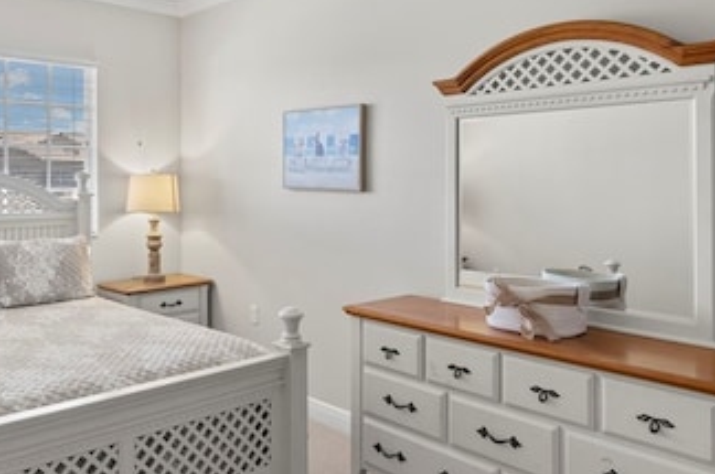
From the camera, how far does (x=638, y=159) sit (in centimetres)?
265

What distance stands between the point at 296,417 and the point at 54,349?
1064 millimetres

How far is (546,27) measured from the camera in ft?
9.19

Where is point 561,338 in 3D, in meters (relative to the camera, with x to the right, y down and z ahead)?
(0.73, 0.37, 2.54)

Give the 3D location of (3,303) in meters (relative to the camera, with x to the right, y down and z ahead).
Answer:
(-1.94, 0.36, 3.35)

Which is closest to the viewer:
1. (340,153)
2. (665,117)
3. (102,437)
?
(102,437)

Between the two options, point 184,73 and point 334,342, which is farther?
point 184,73

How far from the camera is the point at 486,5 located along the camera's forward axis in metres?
3.11

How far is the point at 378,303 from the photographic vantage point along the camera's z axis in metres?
3.17

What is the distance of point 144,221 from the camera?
4688 mm

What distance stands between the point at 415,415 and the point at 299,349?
22.1 inches

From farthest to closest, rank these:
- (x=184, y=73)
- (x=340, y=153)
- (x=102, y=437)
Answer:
(x=184, y=73) → (x=340, y=153) → (x=102, y=437)

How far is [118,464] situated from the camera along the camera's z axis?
2.24 metres

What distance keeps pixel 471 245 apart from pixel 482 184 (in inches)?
11.6

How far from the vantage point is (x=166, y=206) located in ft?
14.4

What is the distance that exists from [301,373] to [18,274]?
70.8 inches

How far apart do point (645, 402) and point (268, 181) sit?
2.67 metres

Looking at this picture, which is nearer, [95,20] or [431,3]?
[431,3]

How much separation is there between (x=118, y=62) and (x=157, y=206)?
110 cm

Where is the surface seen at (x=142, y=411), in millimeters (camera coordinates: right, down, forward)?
(-784, 627, 2292)

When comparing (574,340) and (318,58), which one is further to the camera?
(318,58)

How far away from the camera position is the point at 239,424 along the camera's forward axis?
2635mm

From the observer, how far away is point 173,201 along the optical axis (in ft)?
14.6
